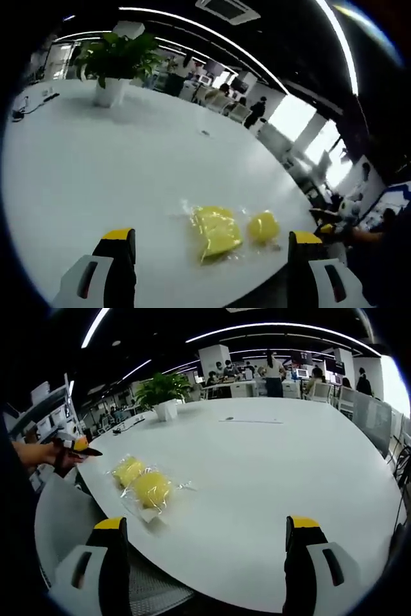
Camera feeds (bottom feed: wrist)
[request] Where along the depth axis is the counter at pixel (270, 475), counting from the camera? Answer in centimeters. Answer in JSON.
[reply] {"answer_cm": 25.9}
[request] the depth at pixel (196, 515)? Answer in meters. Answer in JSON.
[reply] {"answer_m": 0.220}
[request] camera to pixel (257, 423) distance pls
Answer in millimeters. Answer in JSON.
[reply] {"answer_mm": 508}
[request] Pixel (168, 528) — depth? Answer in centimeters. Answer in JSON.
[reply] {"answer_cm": 20.5}
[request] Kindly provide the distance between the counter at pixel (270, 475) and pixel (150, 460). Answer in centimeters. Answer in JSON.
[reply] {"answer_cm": 36.2}
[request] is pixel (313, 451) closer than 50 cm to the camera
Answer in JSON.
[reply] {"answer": true}
